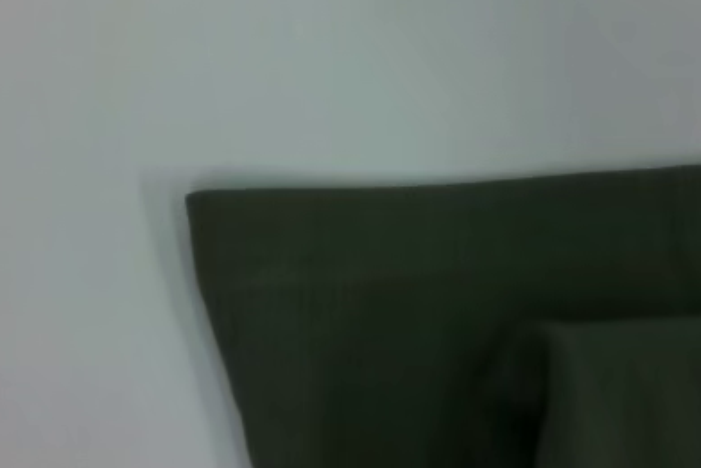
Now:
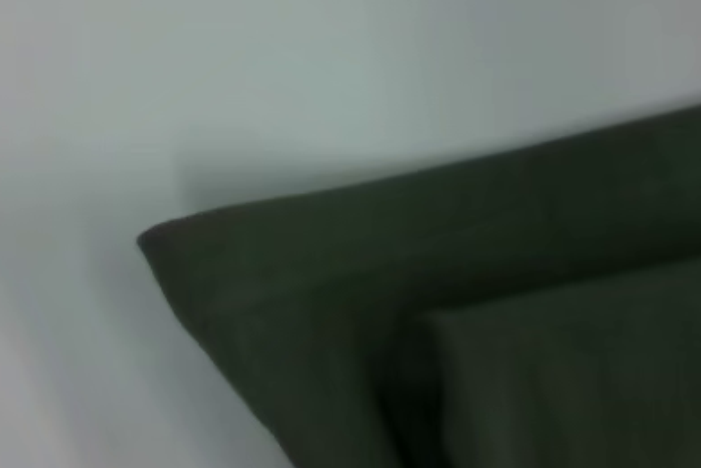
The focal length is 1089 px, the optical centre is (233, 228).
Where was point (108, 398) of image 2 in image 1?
[106, 379]
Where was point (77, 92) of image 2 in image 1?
[119, 39]
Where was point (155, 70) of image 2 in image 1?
[206, 30]
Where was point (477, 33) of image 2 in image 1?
[559, 45]
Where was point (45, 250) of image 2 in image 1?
[59, 204]
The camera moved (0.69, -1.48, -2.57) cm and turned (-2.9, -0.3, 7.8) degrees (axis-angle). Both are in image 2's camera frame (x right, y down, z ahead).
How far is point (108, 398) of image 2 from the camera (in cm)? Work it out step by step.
In image 1: (106, 379)
Lens distortion: small
With the camera's turn undone = (106, 379) rotated by (2.9, 0.3, -7.8) degrees = (130, 339)
Disparity in y = 339 - 398 = -59 px
Pixels from centre = 339 - 228 = 111 px
Depth = (focal length * move down - pixels from centre * move ahead) / disparity = (1089 * (-1.48) - 111 * (-2.57)) / (-59) = (-1611.72 - (-285.27)) / (-59) = -1326.45 / (-59) = 22.5 cm
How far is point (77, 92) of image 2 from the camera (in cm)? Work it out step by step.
In image 1: (119, 39)
Lens distortion: small
With the camera's turn undone = (119, 39) rotated by (2.9, 0.3, -7.8) degrees = (95, -1)
Disparity in y = -1 - 92 = -93 px
Pixels from centre = -1 - 228 = -229 px
Depth = (focal length * move down - pixels from centre * move ahead) / disparity = (1089 * (-1.48) - (-229) * (-2.57)) / (-93) = (-1611.72 - 588.53) / (-93) = -2200.25 / (-93) = 23.7 cm
